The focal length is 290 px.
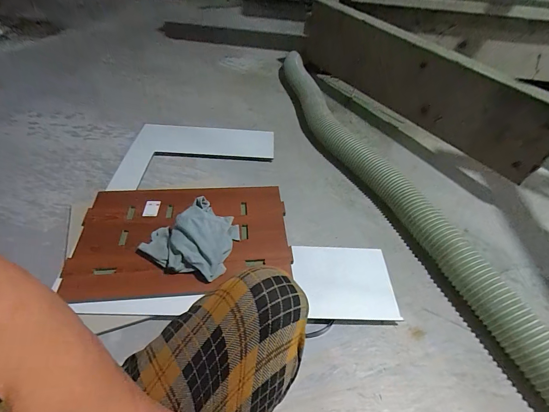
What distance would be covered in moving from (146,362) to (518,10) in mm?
1614

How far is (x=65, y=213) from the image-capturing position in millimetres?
838

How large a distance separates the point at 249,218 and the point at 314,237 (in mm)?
199

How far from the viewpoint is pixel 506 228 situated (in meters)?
0.864

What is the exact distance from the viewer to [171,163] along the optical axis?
97.8 cm

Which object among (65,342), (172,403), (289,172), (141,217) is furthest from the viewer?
(289,172)

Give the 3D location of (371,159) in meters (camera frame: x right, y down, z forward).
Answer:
(0.358, -0.172, 1.086)

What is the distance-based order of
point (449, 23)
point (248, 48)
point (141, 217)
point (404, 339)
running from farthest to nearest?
point (248, 48) > point (449, 23) > point (141, 217) > point (404, 339)

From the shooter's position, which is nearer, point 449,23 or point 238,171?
point 238,171

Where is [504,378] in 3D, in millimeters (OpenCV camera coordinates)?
(505, 380, 644)

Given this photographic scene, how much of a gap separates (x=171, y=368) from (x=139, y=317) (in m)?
0.425

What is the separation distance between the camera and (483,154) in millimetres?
945

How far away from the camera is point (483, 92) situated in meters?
0.858

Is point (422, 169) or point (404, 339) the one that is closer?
point (404, 339)

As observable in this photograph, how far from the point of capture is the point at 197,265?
0.698 metres

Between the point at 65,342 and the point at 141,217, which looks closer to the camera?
the point at 65,342

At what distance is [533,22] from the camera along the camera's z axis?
1143 millimetres

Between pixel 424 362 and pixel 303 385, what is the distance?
28.1 centimetres

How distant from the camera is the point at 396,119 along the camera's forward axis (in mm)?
1191

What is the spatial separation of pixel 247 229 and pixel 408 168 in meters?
0.644

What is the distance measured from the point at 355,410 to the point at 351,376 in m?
0.061

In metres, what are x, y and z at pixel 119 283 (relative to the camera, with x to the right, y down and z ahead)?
(-0.366, 0.183, 0.692)

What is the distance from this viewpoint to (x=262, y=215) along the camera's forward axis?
33.92 inches
